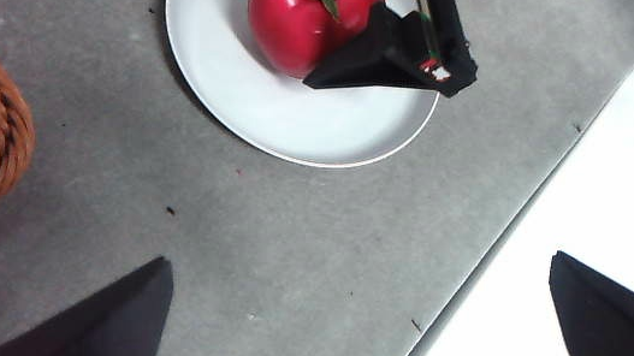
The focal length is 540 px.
Would shoving the plate at <221, 77> leftward bring it closer to the middle of the picture?
No.
Moving sideways at a steady speed, the plate at <221, 77> would exit the picture quickest by heading which way, right or left?
Left.
